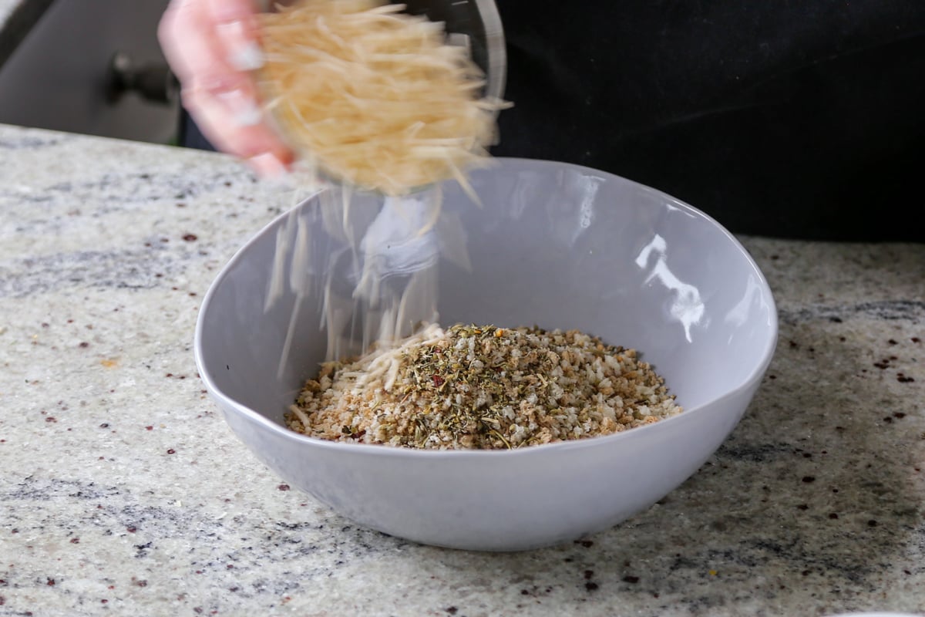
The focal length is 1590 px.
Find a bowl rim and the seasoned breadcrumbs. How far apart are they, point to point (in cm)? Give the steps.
Bowl rim: at (485, 453), depth ≈ 55.9 cm
Seasoned breadcrumbs: at (482, 391), depth ≈ 64.7 cm
Difference across the image ≈ 1.7 cm
Depth difference = 64.7 - 55.9 = 8.8 cm
Total distance = sqrt(difference across the image^2 + depth difference^2) = sqrt(1.7^2 + 8.8^2) = 9.0 cm
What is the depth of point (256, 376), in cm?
67.9
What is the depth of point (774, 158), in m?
0.817
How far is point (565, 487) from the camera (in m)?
0.572
